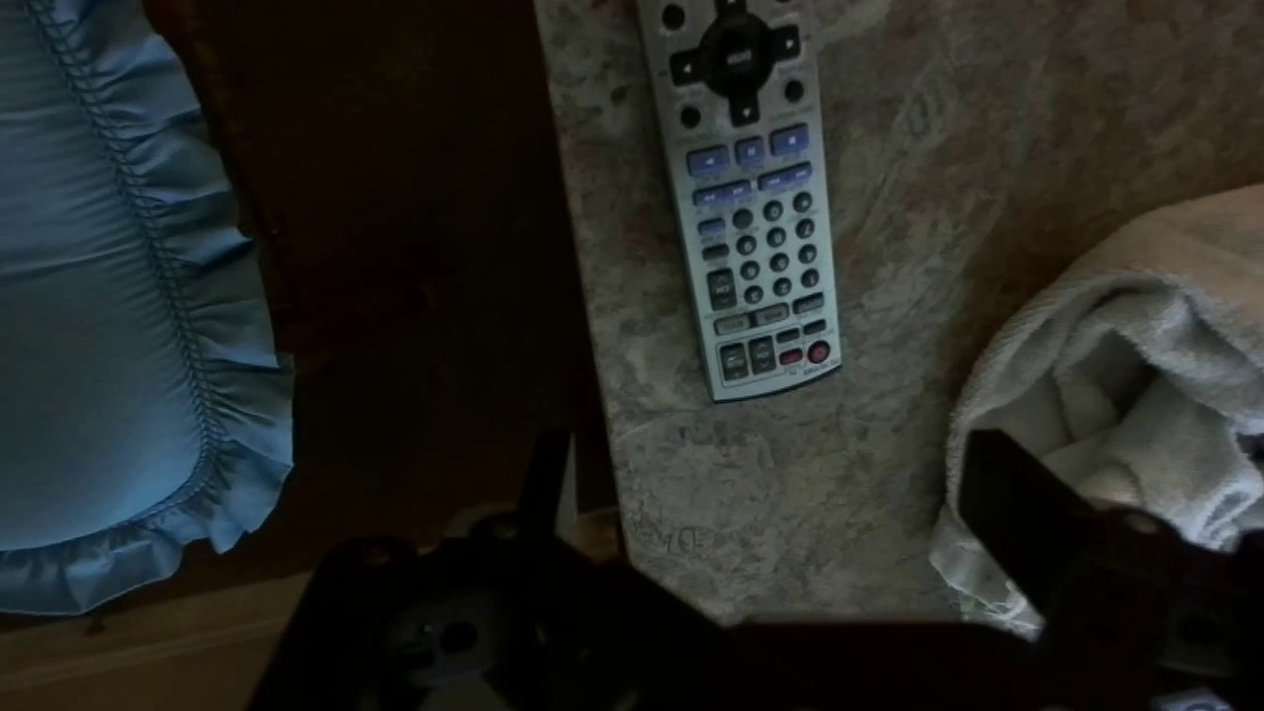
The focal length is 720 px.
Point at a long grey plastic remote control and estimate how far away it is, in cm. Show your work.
Position in the image: (758, 222)
Edge pixels: (674, 203), (826, 175)
Apparent size = √((826 − 674)² + (203 − 175)²) = 155 px
Actual size ≈ 5.0 cm
Distance from the camera = focal length × actual size ÷ apparent size = 720 × 5.0 ÷ 155 = 23.2 cm
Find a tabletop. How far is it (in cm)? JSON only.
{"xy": [720, 514], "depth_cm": 29.7}
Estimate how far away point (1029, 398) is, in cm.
28.1
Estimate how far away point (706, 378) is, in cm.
26.1
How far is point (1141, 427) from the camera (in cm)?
26.4
